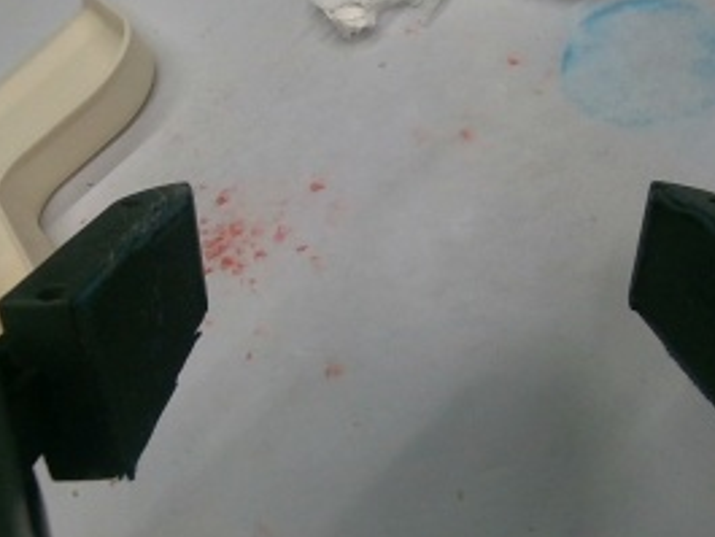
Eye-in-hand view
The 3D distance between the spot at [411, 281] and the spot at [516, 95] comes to 6.3 cm.
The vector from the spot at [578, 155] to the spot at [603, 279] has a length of 3.6 cm.
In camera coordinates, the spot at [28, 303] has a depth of 7.0 cm.
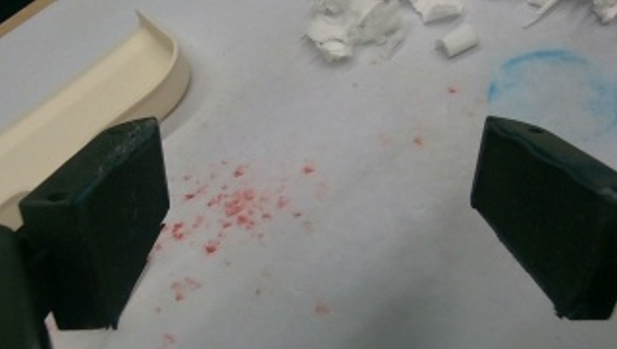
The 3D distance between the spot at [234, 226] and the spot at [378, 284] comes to 6.2 cm.
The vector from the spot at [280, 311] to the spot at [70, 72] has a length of 23.8 cm.
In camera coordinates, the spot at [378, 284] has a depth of 13.8 cm.
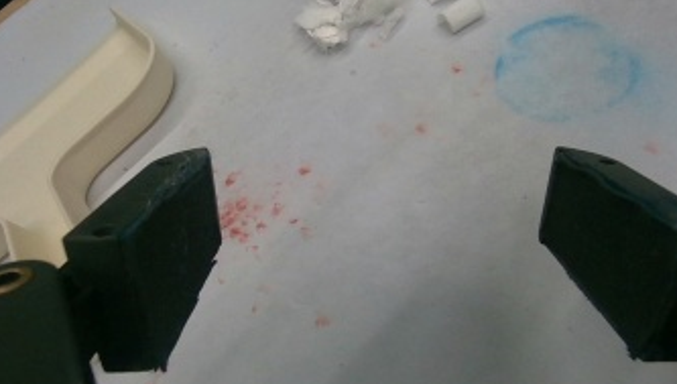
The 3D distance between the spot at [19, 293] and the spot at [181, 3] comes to 24.2 cm.
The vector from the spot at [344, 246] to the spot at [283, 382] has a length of 4.5 cm.
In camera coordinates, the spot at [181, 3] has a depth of 26.7 cm.
